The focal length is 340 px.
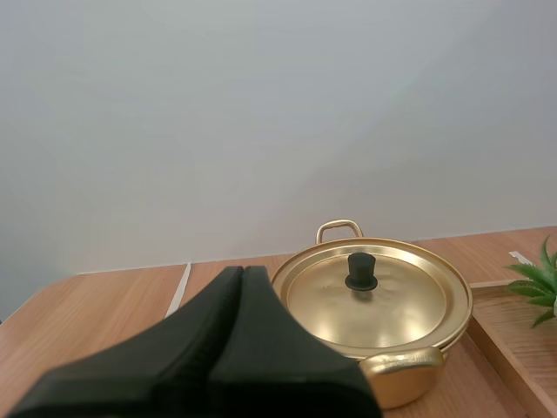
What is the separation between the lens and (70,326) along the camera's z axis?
403 millimetres

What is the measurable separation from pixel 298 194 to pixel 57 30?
358 mm

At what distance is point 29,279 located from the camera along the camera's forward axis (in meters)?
0.528

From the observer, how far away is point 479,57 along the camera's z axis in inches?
16.53

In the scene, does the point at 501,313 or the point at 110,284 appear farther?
the point at 110,284

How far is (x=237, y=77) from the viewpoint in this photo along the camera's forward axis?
424mm

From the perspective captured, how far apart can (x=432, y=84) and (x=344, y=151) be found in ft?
0.456

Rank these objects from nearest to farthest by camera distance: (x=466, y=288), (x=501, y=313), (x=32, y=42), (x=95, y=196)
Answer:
(x=466, y=288) < (x=501, y=313) < (x=32, y=42) < (x=95, y=196)

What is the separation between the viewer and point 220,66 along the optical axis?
0.419 meters

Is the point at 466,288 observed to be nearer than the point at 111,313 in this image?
Yes

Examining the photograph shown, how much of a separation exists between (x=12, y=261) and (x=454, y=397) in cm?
61.1

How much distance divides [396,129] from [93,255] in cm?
48.0

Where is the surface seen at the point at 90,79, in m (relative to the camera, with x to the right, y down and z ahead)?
(-0.244, -0.161, 0.421)

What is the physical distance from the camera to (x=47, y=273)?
1.717 feet

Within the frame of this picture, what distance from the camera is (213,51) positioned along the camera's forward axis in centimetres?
41.3

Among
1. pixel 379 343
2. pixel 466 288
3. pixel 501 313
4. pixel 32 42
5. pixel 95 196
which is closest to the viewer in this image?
pixel 379 343

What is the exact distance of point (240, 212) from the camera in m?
0.491

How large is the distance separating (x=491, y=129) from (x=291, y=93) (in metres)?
0.273

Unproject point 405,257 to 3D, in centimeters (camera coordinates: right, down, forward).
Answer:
(12.0, 4.9, 33.7)

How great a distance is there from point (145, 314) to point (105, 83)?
0.294 meters

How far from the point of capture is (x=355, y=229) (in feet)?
1.273

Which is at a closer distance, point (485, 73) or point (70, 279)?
point (485, 73)

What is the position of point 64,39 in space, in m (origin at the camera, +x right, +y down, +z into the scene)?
(-0.265, -0.203, 0.404)
